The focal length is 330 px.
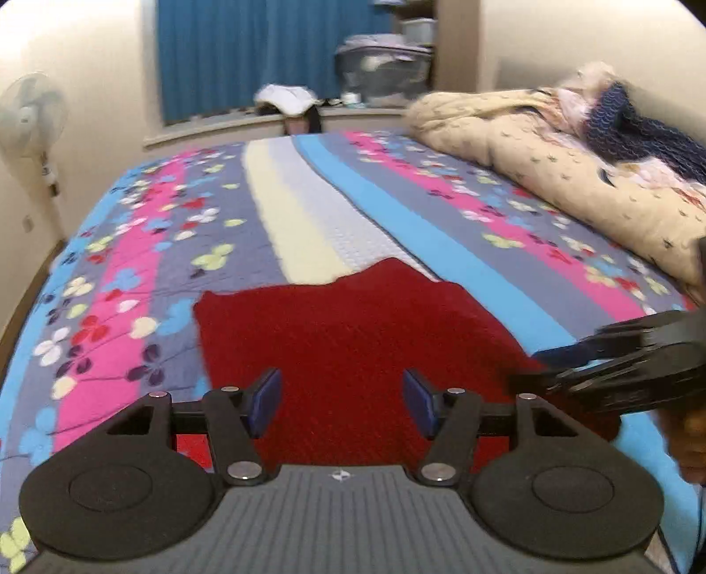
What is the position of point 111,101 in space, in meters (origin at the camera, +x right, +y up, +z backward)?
(-1.318, 1.039, -1.229)

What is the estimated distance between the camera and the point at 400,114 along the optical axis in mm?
1982

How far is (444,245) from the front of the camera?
0.544m

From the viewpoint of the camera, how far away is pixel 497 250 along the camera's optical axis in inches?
21.31

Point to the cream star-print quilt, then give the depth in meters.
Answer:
(552, 177), 0.755 meters

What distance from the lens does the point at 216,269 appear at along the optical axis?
1.544ft

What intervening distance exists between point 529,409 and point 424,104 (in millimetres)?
1400

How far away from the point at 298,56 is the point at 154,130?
1.218 metres

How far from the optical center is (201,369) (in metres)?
0.313

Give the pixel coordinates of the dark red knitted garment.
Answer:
[353,336]

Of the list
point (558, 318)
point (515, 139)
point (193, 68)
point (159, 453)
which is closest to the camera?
point (159, 453)

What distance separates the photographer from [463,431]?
2.95 inches

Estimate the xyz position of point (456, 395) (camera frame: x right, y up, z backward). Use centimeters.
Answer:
(3.3, -3.4, -9.7)

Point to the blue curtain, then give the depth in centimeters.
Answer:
[247,53], 189.1 centimeters

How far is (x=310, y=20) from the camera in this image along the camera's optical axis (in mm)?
1898

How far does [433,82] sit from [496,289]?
2195 mm

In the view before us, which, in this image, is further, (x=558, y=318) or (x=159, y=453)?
(x=558, y=318)

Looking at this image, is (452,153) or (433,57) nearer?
(452,153)

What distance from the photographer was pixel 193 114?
201.4 centimetres

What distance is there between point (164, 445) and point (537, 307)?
45.6 cm
